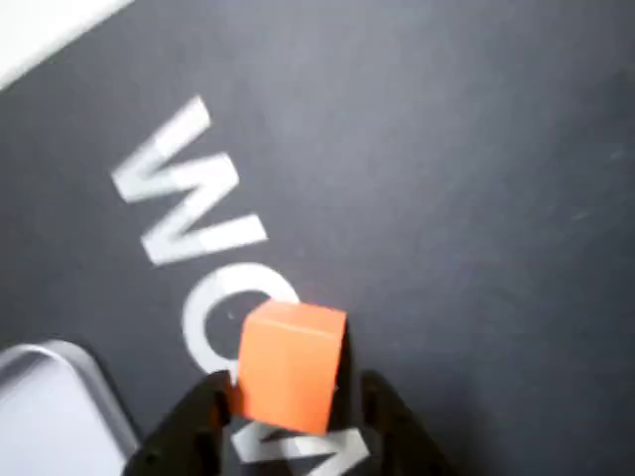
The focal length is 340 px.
(1) The surface at (321, 327) and the surface at (284, 80): which is further from the camera?
Solution: The surface at (284, 80).
(2) Estimate depth: the surface at (35, 104). Answer in millimeters. No need to be exact.
Solution: Approximately 145 millimetres.
(3) How far is the surface at (533, 311) from where the picture was taken in millimeters? No need to be exact.
Solution: Approximately 129 millimetres.
(4) Depth reading at the surface at (497, 86) in millimeters? No need to be exact.
Solution: Approximately 125 millimetres.
(5) Distance of the surface at (321, 327) relative to the surface at (294, 109) in millimeters? No need to be exact.
Solution: Approximately 83 millimetres.
(6) Say the depth of the surface at (294, 109). Answer in millimeters. No need to be exact.
Solution: Approximately 134 millimetres.
(7) Can you tell how far the surface at (597, 284) is from the camera in millimeters? No need to be exact.
Solution: Approximately 126 millimetres.
